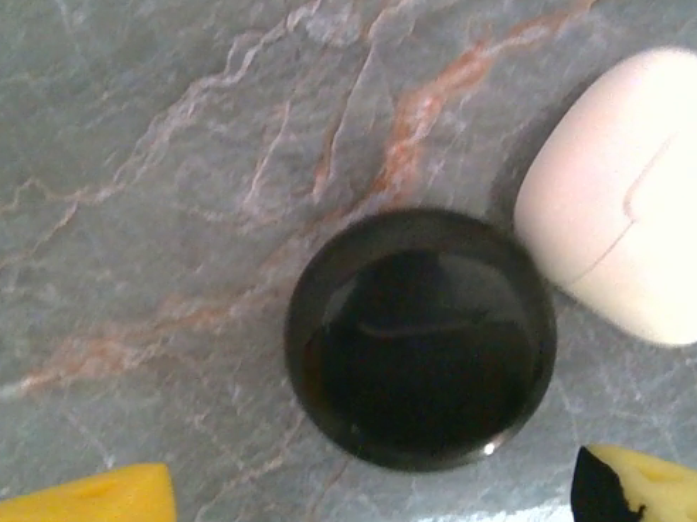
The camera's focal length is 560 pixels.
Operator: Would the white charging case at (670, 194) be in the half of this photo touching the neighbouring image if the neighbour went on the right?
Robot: yes
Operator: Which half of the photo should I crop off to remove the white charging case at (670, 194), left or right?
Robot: right
